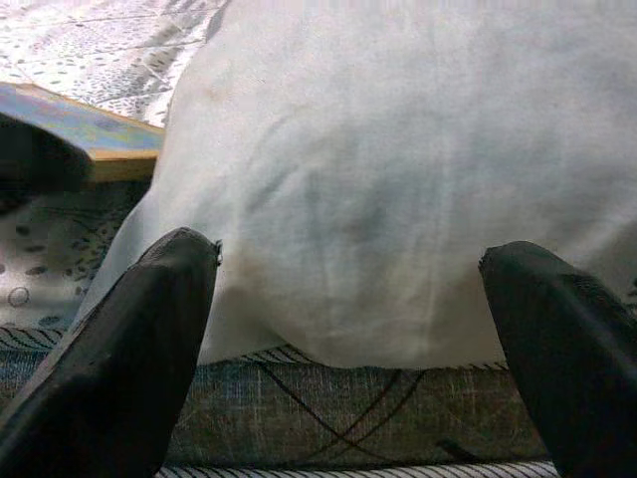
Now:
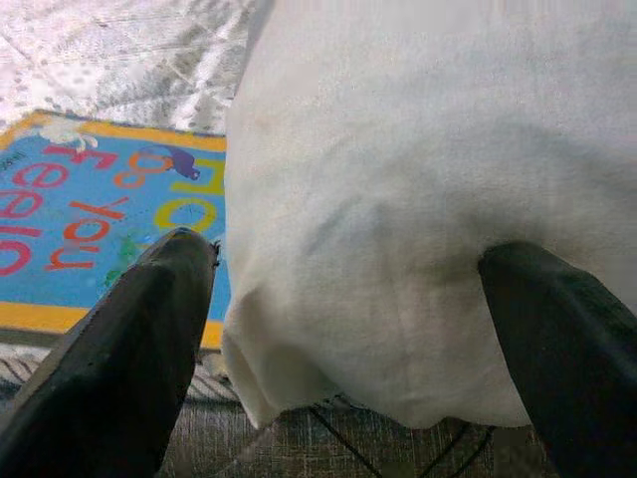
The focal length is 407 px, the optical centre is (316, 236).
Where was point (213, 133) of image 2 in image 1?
hidden
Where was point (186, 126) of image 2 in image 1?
[159, 122]
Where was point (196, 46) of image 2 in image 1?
[170, 45]
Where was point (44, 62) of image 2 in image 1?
[21, 61]
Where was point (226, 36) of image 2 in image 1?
[200, 36]
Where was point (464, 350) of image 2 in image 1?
[376, 294]
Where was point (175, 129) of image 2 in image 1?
[149, 125]
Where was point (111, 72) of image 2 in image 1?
[87, 71]
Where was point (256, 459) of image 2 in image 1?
[212, 409]
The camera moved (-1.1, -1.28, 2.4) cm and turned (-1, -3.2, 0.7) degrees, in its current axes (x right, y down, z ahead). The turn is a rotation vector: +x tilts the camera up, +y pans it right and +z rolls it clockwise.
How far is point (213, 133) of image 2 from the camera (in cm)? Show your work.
Same point in image 1: hidden, so can't triangulate
Depth by eye: about 29.5 cm
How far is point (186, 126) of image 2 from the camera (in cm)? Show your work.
Same point in image 1: (159, 122)
Lens distortion: small
With the camera's turn undone = (159, 122) rotated by (1, 3.2, -0.7) degrees = (182, 118)
Disparity in y = 118 - 126 = -8 px, too small to triangulate
Depth by eye: about 29.9 cm
